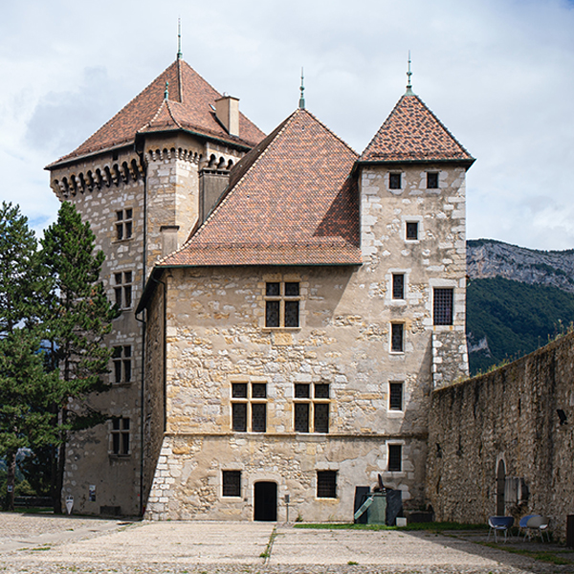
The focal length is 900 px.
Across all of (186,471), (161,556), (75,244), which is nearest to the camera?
(161,556)

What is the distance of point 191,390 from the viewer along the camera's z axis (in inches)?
1131

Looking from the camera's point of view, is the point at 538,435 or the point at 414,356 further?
the point at 414,356

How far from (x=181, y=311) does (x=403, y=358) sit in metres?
7.31

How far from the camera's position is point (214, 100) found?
42625 millimetres

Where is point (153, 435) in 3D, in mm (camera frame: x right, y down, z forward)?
(-4901, 5463, 33031)

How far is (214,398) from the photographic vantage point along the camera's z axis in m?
28.7

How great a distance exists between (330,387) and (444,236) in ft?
20.3

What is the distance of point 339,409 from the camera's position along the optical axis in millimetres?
28391

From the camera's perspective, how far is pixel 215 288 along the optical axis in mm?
29234

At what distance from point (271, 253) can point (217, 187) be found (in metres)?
7.05

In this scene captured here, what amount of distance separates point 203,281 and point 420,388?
7.80 meters

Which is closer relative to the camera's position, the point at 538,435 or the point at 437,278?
the point at 538,435

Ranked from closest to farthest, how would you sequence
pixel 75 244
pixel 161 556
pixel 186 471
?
pixel 161 556, pixel 186 471, pixel 75 244

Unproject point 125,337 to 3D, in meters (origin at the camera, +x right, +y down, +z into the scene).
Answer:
(-7.03, 2.19, 39.25)

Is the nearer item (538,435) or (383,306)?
(538,435)

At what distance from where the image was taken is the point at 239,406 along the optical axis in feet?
94.0

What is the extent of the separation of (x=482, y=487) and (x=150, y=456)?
15333 mm

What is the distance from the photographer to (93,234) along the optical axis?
4019cm

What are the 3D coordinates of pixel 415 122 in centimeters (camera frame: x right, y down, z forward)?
(438, -558, 3061)

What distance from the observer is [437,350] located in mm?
28641

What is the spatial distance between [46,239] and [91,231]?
2243 mm

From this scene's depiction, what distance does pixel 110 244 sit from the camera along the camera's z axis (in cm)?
4078
